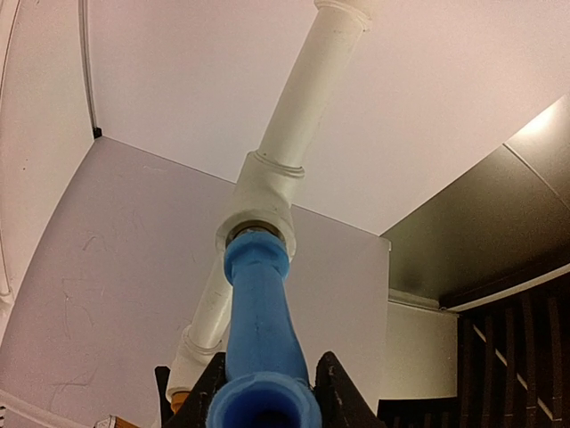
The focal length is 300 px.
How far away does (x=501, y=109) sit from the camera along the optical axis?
0.490 m

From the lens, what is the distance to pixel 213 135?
0.710 meters

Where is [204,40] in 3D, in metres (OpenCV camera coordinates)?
(-0.135, -0.310, 0.492)

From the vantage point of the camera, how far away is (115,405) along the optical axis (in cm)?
50.4

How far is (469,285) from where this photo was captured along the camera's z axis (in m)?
1.376

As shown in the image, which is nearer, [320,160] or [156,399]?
[156,399]

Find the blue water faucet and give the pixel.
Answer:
(259, 330)

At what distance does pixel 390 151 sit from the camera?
0.663 m

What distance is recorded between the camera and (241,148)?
736 millimetres

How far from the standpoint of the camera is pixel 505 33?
0.359 metres

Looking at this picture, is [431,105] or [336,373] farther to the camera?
[431,105]

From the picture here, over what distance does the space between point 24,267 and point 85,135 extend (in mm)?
354

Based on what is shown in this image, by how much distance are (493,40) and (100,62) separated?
791 mm

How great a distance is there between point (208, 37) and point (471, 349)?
206.8 cm

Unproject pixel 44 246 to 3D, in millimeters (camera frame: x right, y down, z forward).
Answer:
(-559, 91, 575)

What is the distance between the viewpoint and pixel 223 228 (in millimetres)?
137

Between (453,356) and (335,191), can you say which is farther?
(453,356)

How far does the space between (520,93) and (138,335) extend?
969mm
